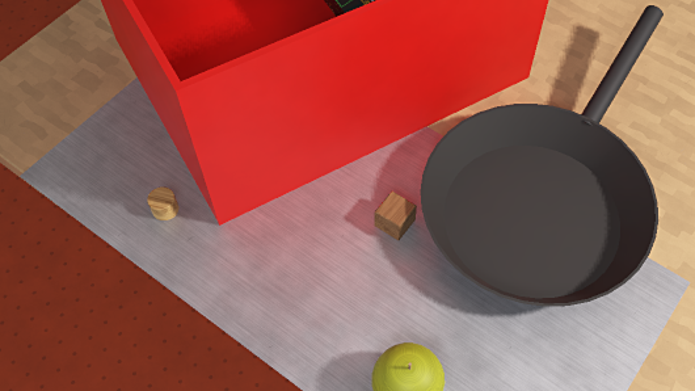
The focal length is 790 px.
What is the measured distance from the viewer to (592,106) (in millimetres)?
850

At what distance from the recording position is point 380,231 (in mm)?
829

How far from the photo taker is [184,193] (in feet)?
2.821

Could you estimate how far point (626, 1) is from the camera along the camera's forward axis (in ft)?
3.267

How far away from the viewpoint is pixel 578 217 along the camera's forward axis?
2.713 feet

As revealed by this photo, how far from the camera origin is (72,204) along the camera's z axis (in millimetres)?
856

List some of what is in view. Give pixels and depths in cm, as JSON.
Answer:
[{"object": "pan", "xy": [544, 196], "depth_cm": 84.2}, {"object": "cylinder", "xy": [163, 204], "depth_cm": 82.6}, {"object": "cube", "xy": [395, 215], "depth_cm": 80.3}]

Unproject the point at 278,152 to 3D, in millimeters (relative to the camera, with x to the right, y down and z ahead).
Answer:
(-67, -42, 791)

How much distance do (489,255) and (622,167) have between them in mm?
173

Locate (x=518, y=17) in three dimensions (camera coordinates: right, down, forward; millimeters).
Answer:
(180, -186, 823)

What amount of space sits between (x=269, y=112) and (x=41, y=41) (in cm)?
40.2

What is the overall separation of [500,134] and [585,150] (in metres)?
0.094

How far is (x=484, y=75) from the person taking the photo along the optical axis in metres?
0.878

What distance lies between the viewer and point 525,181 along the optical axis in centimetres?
85.2
